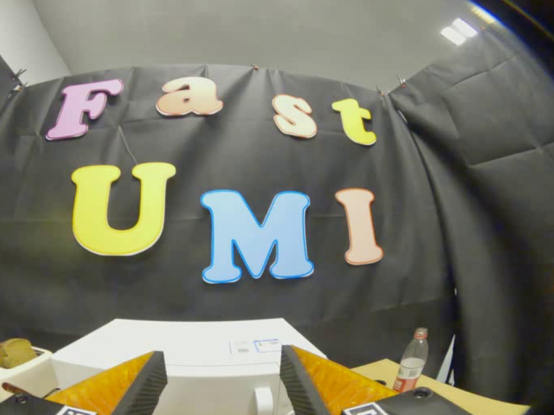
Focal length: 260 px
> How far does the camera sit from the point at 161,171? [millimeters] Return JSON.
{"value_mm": 784}
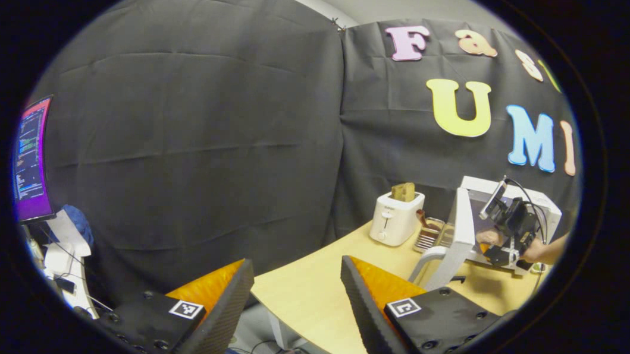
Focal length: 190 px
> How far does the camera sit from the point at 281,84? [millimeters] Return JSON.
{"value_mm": 716}
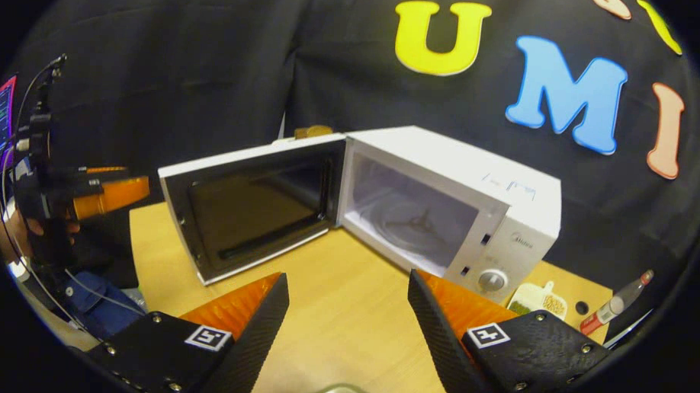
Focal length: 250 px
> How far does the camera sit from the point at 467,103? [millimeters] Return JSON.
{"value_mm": 601}
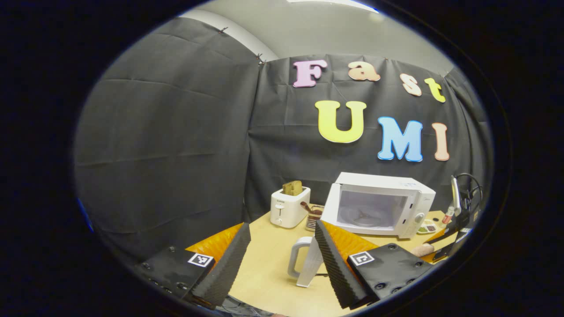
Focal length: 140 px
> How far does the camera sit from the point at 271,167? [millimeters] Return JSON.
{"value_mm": 1030}
